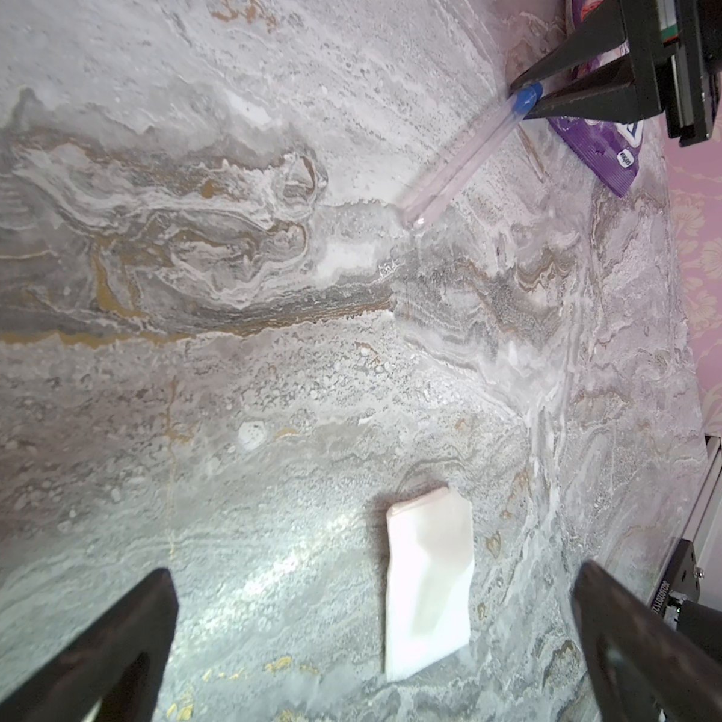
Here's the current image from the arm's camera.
Left or right of the gripper: the white wipe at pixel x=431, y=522?
Right.
What distance along the pointing axis separates the jaws from the white wipe?
Approx. 7.9 cm.
The purple candy bag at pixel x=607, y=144 — how far ahead of the fingertips along the approach axis?
Approx. 31.2 cm.
Does the purple candy bag lie on the left-hand or right-hand side of the gripper?
Right.
